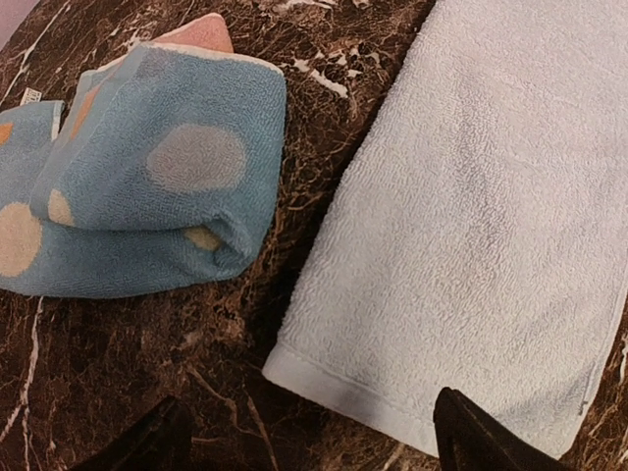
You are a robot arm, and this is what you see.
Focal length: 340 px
[request] Which half of a non-mirrored copy of this photo contains the part of the pale blue towel at pixel (481,196), right or left?
[reply] right
[request] Hooking the pale blue towel at pixel (481,196) and towing it rightward across the picture would take it which way, away from the centre or toward the centre?
[reply] away from the centre
